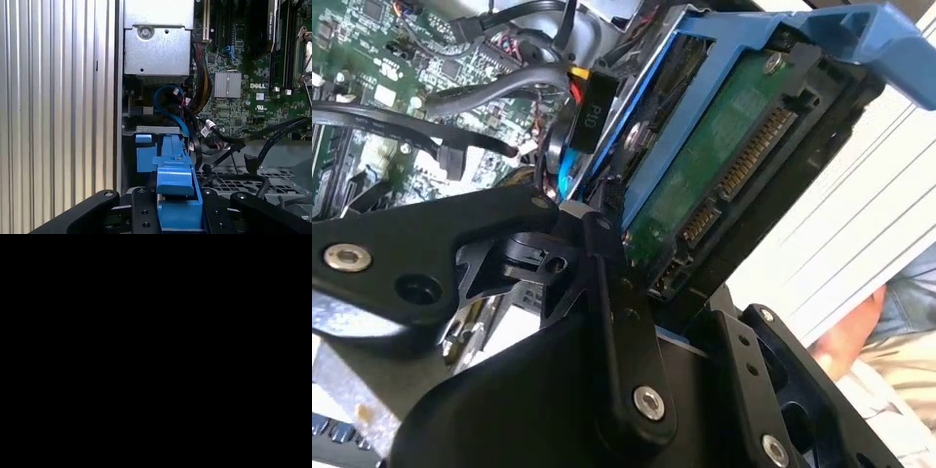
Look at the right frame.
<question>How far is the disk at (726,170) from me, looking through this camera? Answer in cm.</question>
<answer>9.6 centimetres</answer>
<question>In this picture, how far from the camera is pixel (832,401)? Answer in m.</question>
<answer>0.091 metres</answer>
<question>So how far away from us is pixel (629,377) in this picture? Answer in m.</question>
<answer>0.067 metres</answer>
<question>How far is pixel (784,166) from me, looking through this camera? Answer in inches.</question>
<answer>3.5 inches</answer>
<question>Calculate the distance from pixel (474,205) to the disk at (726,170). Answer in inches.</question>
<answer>2.4 inches</answer>
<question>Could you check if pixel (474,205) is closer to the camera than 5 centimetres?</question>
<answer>no</answer>
